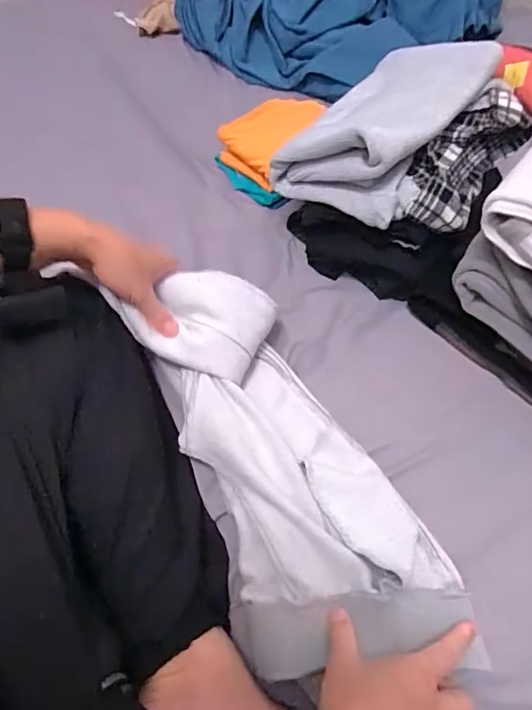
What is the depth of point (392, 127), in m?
0.558
